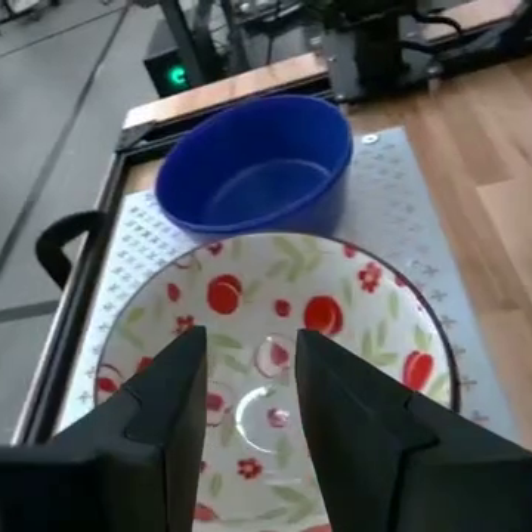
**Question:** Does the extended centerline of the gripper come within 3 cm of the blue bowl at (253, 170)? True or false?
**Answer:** True

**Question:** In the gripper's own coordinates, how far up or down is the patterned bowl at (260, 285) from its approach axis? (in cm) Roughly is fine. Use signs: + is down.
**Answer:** 2

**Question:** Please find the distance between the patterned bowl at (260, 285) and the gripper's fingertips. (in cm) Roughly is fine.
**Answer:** 10

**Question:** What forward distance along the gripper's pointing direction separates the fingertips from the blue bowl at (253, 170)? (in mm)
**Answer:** 245

